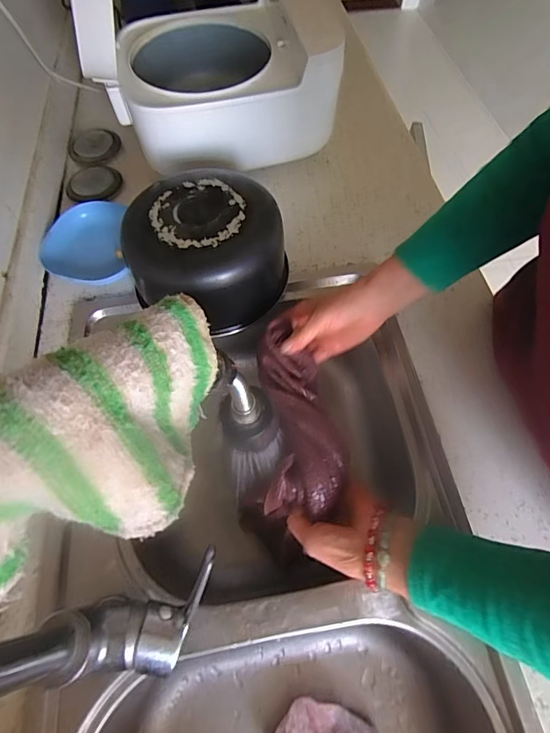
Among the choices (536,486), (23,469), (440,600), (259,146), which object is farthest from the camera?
(259,146)

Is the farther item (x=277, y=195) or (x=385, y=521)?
(x=277, y=195)

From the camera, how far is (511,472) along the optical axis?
1.517 ft

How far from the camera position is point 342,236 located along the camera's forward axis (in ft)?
1.89

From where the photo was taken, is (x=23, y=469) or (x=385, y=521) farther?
(x=385, y=521)

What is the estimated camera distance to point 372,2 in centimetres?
202.6

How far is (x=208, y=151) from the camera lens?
0.55 meters

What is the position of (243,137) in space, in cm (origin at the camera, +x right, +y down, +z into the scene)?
(-4.4, -32.2, 53.7)

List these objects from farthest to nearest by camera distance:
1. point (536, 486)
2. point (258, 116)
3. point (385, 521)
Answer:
point (258, 116) → point (536, 486) → point (385, 521)

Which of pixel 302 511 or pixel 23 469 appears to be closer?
pixel 23 469

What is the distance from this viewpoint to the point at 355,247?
56.7cm

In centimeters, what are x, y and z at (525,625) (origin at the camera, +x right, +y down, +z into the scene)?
(16.2, 15.9, 31.4)

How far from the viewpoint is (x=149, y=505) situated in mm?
167

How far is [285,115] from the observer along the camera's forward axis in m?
0.52

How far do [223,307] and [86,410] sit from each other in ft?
1.14

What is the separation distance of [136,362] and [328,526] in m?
0.32

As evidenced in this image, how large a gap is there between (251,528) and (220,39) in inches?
26.41

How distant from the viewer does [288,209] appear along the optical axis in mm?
592

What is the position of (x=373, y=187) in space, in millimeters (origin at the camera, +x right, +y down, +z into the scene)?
(152, -284, 614)

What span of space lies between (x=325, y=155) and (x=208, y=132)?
0.21m

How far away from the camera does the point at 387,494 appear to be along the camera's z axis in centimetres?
55.1

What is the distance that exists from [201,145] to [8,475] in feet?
1.72

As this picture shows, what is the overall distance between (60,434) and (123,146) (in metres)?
0.65
